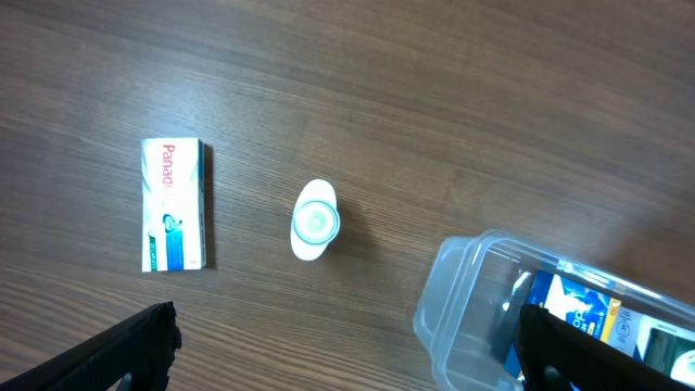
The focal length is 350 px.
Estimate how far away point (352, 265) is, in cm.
35.7
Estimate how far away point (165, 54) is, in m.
0.345
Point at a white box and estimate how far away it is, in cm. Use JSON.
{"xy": [172, 155], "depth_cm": 31.6}
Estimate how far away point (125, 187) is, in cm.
33.5
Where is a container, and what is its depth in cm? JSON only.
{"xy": [476, 326], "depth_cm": 36.9}
